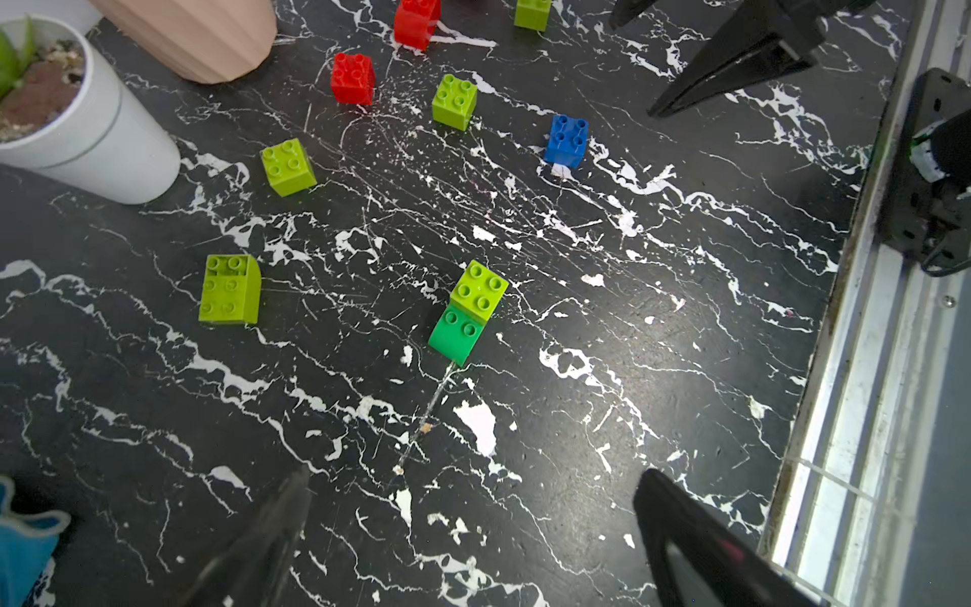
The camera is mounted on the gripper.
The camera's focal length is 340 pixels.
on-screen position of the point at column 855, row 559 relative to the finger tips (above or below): below
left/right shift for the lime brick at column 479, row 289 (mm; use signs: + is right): 4
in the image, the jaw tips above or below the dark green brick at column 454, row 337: below
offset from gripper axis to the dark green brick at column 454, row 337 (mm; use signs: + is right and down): -15, 51
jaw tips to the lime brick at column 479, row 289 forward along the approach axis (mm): 155
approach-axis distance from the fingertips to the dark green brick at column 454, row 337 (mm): 151
